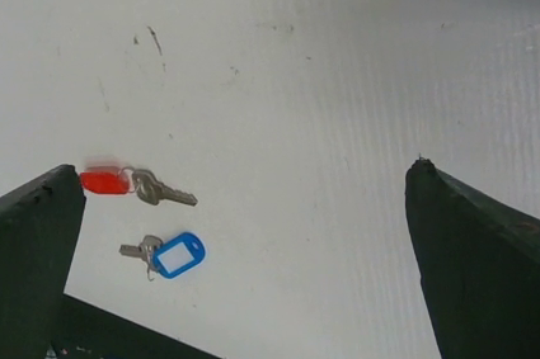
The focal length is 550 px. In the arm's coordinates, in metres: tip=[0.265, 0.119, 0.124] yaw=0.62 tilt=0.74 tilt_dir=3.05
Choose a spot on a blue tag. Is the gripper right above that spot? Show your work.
Blue tag: pixel (181, 254)
Going straight down, the gripper lands at: (396, 58)
Gap right in the image ≈ -0.131 m
Gap up in the image ≈ -0.165 m
Image right, in the arm's axes = (cos(yaw), sin(yaw)) = (cos(0.62), sin(0.62)) = (0.814, 0.581)
Image up, in the arm's axes = (-sin(yaw), cos(yaw)) = (-0.581, 0.814)
Move = gap right × image right + gap up × image up = -0.131 × (0.814, 0.581) + (-0.165) × (-0.581, 0.814) = (-0.011, -0.210) m
Goal = tip + move = (0.265, 0.119) + (-0.011, -0.210) = (0.254, -0.091) m
Distance to move = √((-0.011)² + (-0.210)²) = 0.210 m
Lined up (within 0.02 m)? 0.210 ≥ 0.02, so no
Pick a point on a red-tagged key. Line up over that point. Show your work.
Red-tagged key: pixel (106, 180)
Going straight down, the gripper lands at: (396, 58)
Gap right in the image ≈ -0.196 m
Gap up in the image ≈ -0.128 m
Image right, in the arm's axes = (cos(yaw), sin(yaw)) = (cos(0.62), sin(0.62)) = (0.814, 0.581)
Image up, in the arm's axes = (-sin(yaw), cos(yaw)) = (-0.581, 0.814)
Move = gap right × image right + gap up × image up = -0.196 × (0.814, 0.581) + (-0.128) × (-0.581, 0.814) = (-0.085, -0.218) m
Goal = tip + move = (0.265, 0.119) + (-0.085, -0.218) = (0.180, -0.099) m
Distance to move = √((-0.085)² + (-0.218)²) = 0.234 m
Lined up already (within 0.02 m)? 0.234 ≥ 0.02, so no
